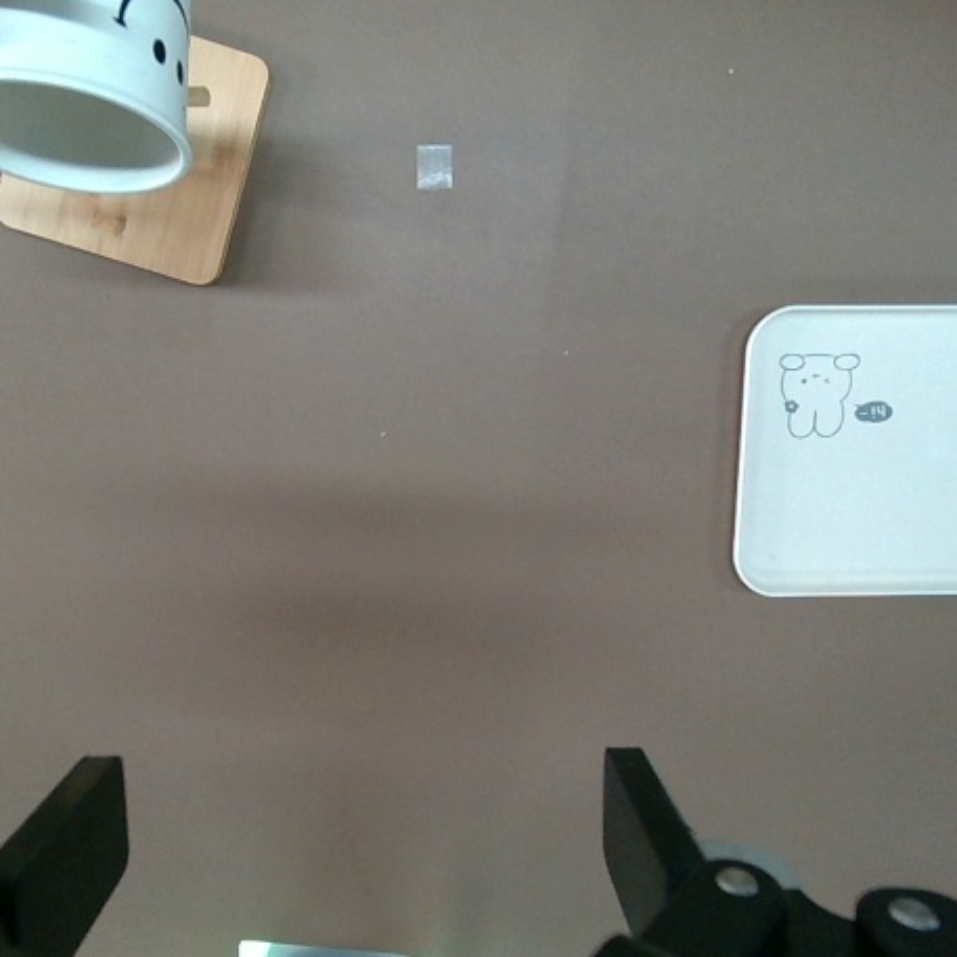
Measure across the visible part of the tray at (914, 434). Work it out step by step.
Physical size ≈ 21.8 cm
Edge pixels: (908, 306), (908, 593)
Size in pixels = 593 - 306 = 287 px
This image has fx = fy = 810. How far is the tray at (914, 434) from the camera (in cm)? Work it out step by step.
Distance from the camera = focal length · physical size / size in pixels = 810 · 21.8 / 287 = 61.5 cm
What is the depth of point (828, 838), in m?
0.660
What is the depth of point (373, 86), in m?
0.560
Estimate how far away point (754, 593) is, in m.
0.623
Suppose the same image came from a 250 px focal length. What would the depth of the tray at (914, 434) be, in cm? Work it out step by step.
Distance from the camera = focal length · physical size / size in pixels = 250 · 21.8 / 287 = 19.0 cm
